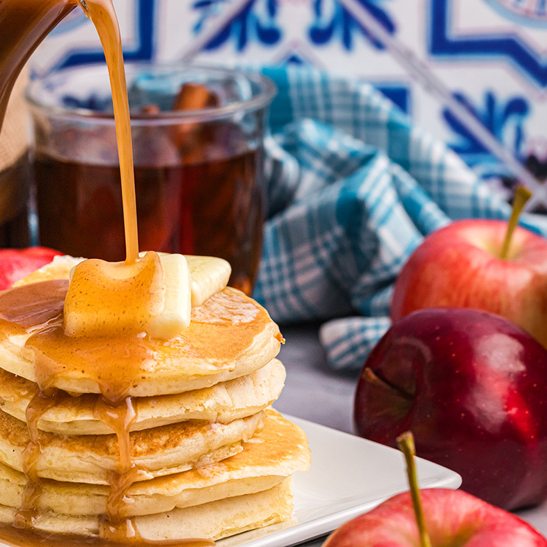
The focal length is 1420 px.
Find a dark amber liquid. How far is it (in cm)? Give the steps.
Position in the image: (161, 210)
Edges: (37, 203), (262, 216)
Size in pixels = √((262 - 37)² + (216 - 203)²) = 225 px
Real size ≈ 8.9 cm
Depth = focal length × real size / size in pixels = 1420 × 8.9 / 225 = 56.2 cm
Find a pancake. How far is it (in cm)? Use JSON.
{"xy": [156, 492], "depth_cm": 39.3}
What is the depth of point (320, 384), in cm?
57.3
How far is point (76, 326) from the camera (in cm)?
40.4
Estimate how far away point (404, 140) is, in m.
0.709
